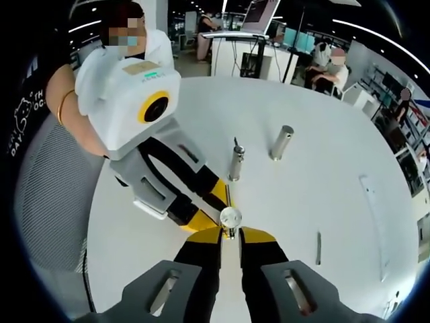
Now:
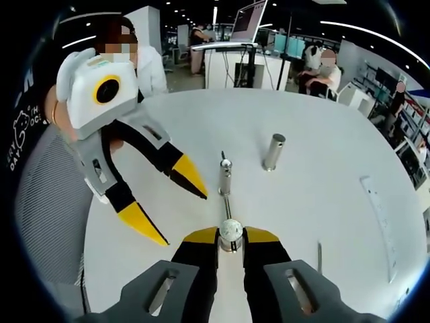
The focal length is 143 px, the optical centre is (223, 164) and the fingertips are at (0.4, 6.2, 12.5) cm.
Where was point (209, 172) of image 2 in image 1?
[219, 157]
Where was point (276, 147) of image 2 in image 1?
[284, 138]
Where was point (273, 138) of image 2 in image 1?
[282, 130]
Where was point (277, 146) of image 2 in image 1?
[285, 137]
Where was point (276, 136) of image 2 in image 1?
[285, 127]
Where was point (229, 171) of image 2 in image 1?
[242, 156]
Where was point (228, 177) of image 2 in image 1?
[240, 162]
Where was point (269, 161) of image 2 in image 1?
[276, 151]
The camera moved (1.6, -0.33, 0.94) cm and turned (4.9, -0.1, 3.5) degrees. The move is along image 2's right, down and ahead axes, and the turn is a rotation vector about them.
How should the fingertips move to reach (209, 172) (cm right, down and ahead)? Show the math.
Match in image 1: (219, 157)
Lens distortion: small
Without the rotation = (219, 157) rotated by (-4.9, 0.1, -3.5) degrees = (219, 169)
Shift in x = 219 - 209 = 10 px
Pixels from centre = 219 - 223 = -4 px
Depth = (focal length * move right - pixels from centre * move ahead) / shift = (143 * 1.6 - (-4) * 0.94) / 10 = (228.8 - (-3.76)) / 10 = 232.56 / 10 = 23.3 cm
Right of the camera = (x - centre x) * depth / focal length = (209 - 223) * 23.3 / 143 = -2.3 cm
Down from the camera = (y - centre y) * depth / focal length = (172 - 164) * 23.3 / 143 = 1.3 cm
Offset = (right, down, depth) - fingertips = (-2.3, 1.3, 23.3) - (0.4, 6.2, 12.5) = (-2.7, -4.9, 10.8) cm
If I closed now, would that point be between the fingertips? no
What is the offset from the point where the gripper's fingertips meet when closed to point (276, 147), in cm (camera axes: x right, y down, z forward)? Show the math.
Match in image 1: (284, 138)
Lens distortion: small
Without the rotation = (284, 138) rotated by (-4.9, 0.1, -3.5) degrees = (282, 147)
Shift in x = 282 - 276 = 6 px, too small to triangulate
Depth ≈ 19.4 cm
Right of the camera ≈ 7.5 cm
Down from the camera ≈ -2.4 cm
Offset = (right, down, depth) - fingertips = (7.5, -2.4, 19.4) - (0.4, 6.2, 12.5) = (7.1, -8.6, 6.9) cm
If I closed now, would that point be between the fingertips? no
